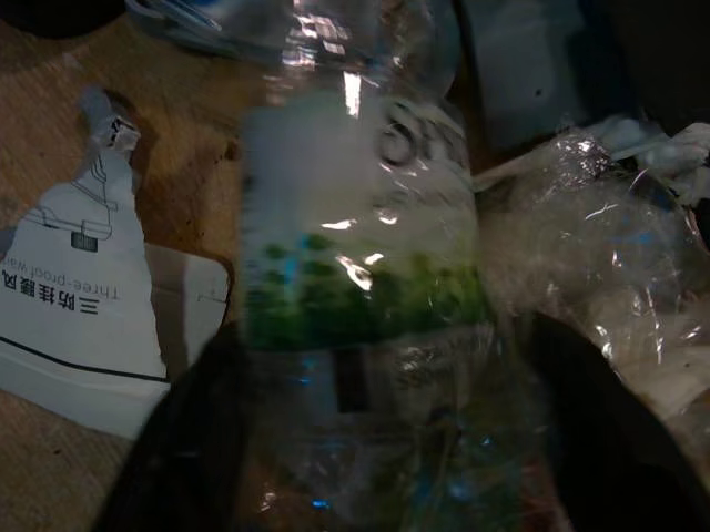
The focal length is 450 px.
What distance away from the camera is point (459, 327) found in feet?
0.299
